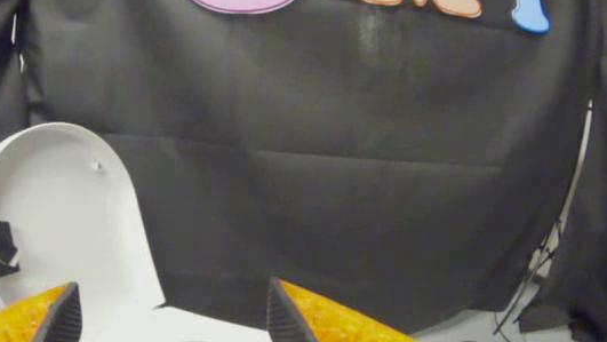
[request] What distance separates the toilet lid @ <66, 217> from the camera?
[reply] 48.2cm
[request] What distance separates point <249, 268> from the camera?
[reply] 84.6cm
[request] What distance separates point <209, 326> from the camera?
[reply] 54.5cm
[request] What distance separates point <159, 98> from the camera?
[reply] 73.5cm
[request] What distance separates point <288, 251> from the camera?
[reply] 84.3cm
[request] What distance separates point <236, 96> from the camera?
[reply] 74.6cm
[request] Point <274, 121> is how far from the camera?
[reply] 76.4cm
